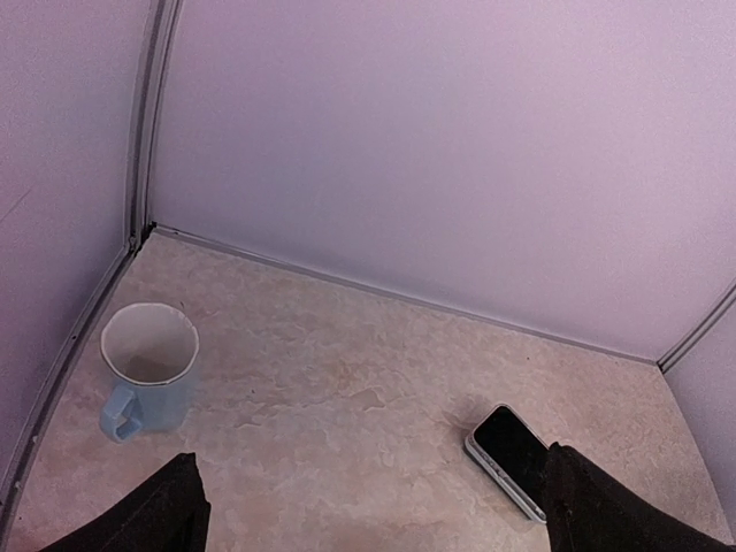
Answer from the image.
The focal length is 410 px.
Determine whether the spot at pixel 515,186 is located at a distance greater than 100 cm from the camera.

No

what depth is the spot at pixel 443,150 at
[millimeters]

502 mm

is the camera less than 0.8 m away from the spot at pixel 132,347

Yes

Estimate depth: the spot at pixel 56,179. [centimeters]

29 cm

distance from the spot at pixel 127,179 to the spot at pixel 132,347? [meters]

0.27 m

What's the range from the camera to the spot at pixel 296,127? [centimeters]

48 cm

